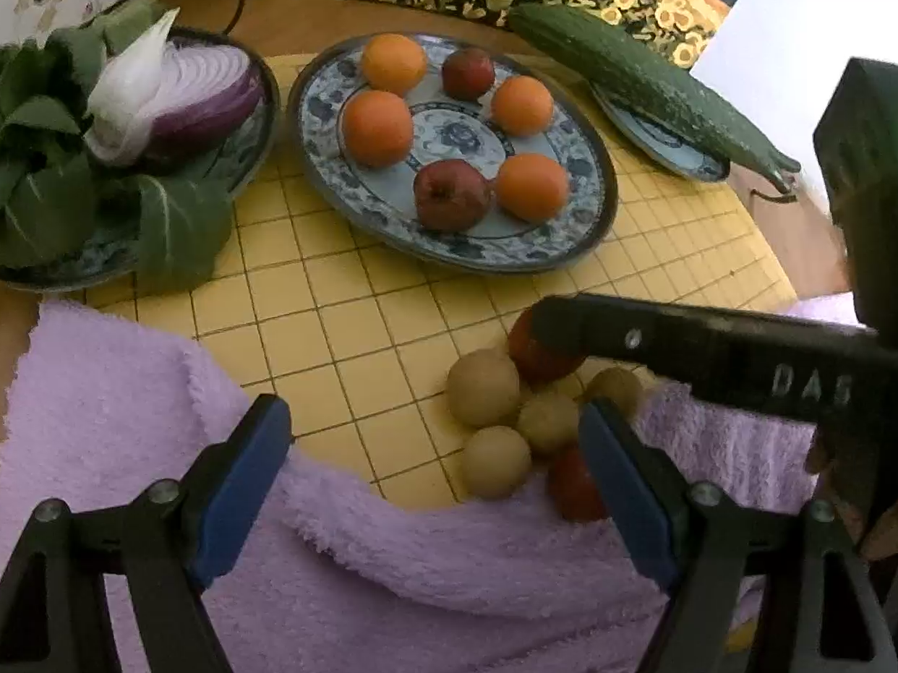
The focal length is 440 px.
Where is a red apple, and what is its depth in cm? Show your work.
Location: (452, 195)
Opposite edges: (415, 202), (490, 189)
Size in the image = √((490 - 415)² + (202 - 189)²) = 76 px
Real size ≈ 3.1 cm
Distance = focal length × real size / size in the image = 440 × 3.1 / 76 = 17.9 cm
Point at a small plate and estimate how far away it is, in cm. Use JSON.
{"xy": [666, 153], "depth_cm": 29.4}
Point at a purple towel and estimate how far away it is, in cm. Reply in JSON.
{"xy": [356, 610], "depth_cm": 10.6}
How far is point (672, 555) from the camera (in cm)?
5.7
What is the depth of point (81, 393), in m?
0.12
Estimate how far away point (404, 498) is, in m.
0.14
